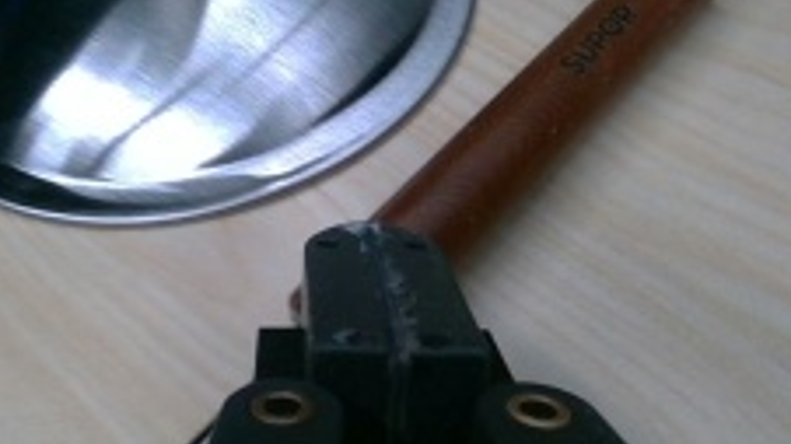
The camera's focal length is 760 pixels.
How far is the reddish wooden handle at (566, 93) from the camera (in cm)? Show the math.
Actual size ≈ 1.5 cm
Edge pixels: (535, 61), (589, 116)
Apparent size = sqrt((589 - 535)^2 + (116 - 61)^2) = 77 px
Distance from the camera = focal length * actual size / apparent size = 760 * 1.5 / 77 = 14.8 cm
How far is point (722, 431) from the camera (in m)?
0.120
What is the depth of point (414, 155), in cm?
15.8
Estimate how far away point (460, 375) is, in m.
0.074
